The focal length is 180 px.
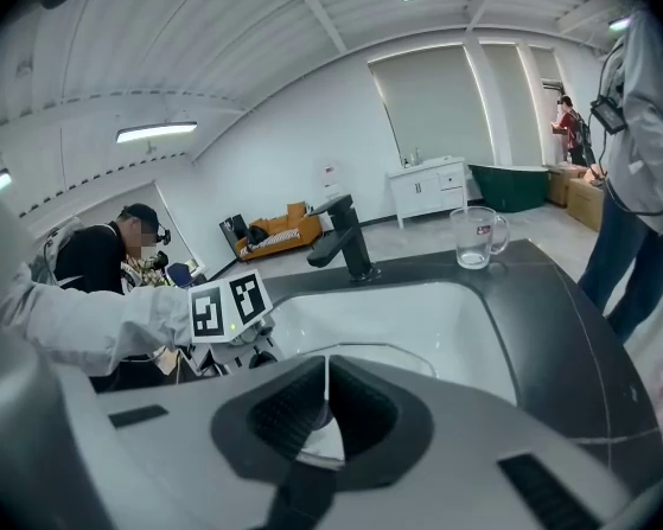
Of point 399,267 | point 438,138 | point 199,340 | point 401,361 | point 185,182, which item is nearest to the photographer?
point 199,340

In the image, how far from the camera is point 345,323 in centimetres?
40.5

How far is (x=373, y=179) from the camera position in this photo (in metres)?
2.676

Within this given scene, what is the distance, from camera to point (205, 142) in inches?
111.98

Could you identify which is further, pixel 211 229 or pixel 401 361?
pixel 211 229

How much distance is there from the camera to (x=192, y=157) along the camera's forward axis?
3086 mm

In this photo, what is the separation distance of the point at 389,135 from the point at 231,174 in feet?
10.019

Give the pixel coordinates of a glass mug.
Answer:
(475, 235)

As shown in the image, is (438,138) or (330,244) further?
(438,138)

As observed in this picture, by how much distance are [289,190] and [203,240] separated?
2.305 metres

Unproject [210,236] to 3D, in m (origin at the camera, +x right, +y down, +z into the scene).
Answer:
(-2.782, -0.671, 3.625)

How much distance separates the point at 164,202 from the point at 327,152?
11.413 ft

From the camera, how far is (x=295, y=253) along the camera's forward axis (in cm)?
309.2

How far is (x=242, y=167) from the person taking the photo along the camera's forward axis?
10.065ft

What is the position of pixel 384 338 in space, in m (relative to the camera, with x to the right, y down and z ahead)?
(0.119, 0.163, 0.373)

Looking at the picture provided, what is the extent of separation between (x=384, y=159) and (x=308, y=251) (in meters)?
1.887

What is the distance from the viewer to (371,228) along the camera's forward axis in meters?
2.889

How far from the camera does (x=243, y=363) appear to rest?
178mm
